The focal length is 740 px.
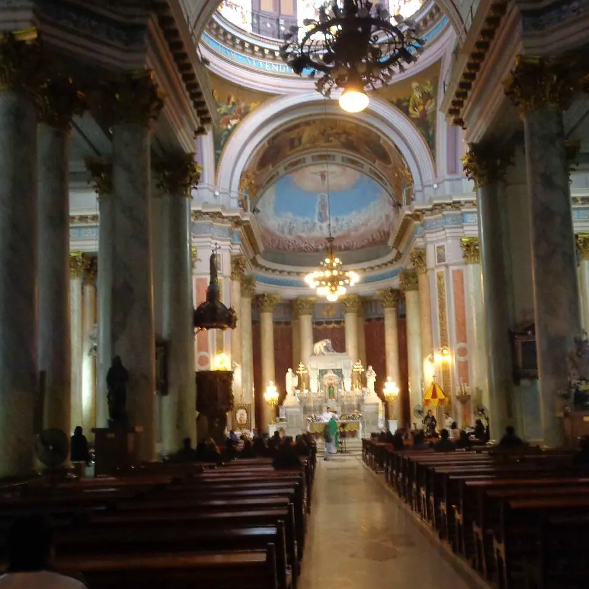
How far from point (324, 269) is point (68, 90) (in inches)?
695

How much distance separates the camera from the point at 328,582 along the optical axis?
21.4 ft

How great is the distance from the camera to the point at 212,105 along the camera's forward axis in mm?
17699

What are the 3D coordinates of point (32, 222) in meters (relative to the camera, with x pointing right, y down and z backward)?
(-3.80, -1.04, -10.88)

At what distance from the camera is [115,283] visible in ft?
41.5

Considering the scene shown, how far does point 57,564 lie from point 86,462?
9749 millimetres

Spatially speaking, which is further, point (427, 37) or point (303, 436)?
point (427, 37)

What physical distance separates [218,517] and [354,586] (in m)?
2.15

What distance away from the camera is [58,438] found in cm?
1083

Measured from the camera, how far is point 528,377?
15.0 metres

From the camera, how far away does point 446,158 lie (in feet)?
89.9

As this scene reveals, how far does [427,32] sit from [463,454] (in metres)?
18.6

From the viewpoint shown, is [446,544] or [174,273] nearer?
[446,544]

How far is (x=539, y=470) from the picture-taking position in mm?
7640

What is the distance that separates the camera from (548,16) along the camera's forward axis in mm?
12806

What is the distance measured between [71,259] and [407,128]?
1352cm

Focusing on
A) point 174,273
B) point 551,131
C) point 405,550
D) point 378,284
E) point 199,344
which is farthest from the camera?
point 378,284

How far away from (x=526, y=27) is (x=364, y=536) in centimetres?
910

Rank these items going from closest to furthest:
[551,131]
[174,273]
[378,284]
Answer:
[551,131]
[174,273]
[378,284]

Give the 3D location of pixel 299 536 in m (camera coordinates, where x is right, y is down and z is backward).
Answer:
(0.05, 2.51, -7.67)

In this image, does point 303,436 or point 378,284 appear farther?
point 378,284

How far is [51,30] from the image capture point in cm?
1184

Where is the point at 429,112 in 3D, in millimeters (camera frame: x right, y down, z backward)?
(5067, -6858, -28046)
